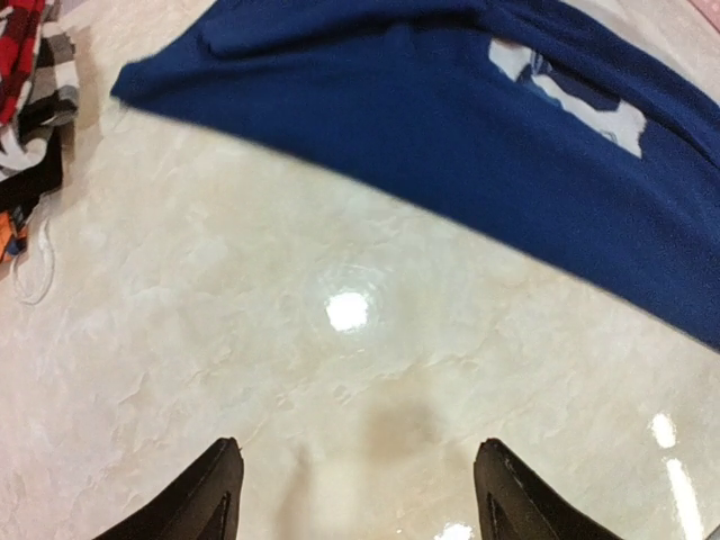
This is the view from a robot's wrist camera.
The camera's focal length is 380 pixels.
Query: Pixel 234,475 — depth? A rough figure will do. Don't use digits.
Result: Nine centimetres
Query: If you measured straight from pixel 654,123 to pixel 358,30 with a ruler, what would you get? A rough figure will do. Don't use digits.
Result: Twenty-three centimetres
Query: What's the depth to pixel 654,123? A rough figure will do. Don't use digits.
Result: Twenty-one centimetres
Query: I wonder if pixel 358,30 is further away from the camera than pixel 594,316. (Y/N)
Result: Y
